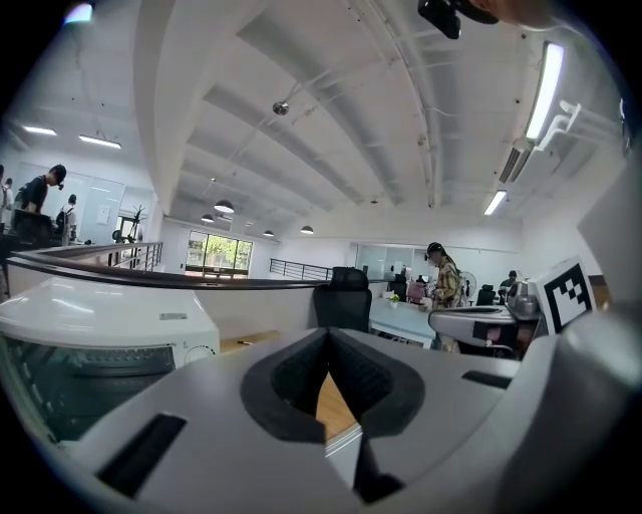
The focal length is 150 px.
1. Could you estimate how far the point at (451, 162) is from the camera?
Approx. 244 centimetres.
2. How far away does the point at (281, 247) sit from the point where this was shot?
Approx. 593 centimetres.
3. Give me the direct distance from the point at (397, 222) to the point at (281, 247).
Approx. 439 centimetres.
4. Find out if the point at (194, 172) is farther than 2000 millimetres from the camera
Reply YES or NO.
YES.
